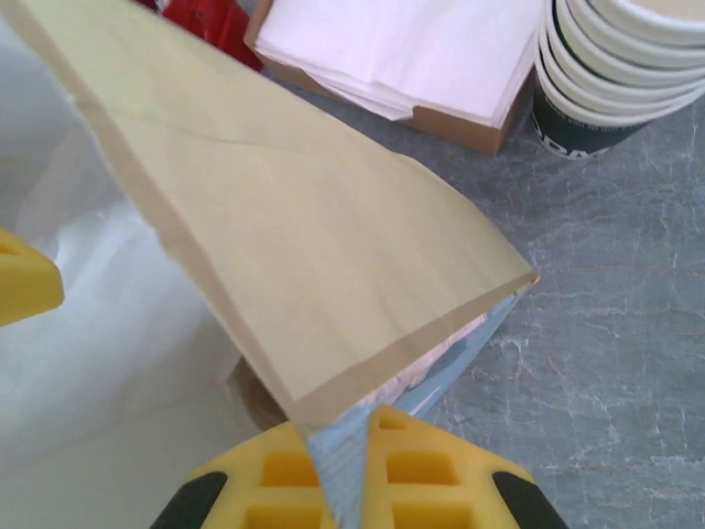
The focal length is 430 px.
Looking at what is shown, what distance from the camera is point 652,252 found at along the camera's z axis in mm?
298

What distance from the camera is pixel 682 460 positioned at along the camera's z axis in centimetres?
28.7

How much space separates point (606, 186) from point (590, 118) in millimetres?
111

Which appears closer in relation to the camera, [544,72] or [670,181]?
[544,72]

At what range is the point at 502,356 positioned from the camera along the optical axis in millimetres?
320

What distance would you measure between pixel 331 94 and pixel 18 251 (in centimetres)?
28.0

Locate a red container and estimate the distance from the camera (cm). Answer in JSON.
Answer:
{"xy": [209, 22], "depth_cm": 30.6}

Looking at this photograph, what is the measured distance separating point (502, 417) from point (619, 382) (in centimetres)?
8.4

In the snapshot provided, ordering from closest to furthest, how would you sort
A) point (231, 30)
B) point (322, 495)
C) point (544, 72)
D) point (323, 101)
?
point (322, 495) < point (544, 72) < point (231, 30) < point (323, 101)

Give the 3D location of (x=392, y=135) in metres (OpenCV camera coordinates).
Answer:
(0.029, -0.103, 0.351)

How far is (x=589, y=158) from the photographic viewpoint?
31.2 centimetres

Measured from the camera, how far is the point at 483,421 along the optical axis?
1.051 ft

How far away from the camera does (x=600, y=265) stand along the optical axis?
30.6 centimetres

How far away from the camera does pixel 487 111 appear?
28.1cm

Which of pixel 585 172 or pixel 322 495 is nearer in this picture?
pixel 322 495

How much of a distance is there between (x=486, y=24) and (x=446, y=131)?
7.4cm

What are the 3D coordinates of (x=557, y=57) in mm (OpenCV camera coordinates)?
(94, -95, 200)

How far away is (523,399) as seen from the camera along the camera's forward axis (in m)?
0.31
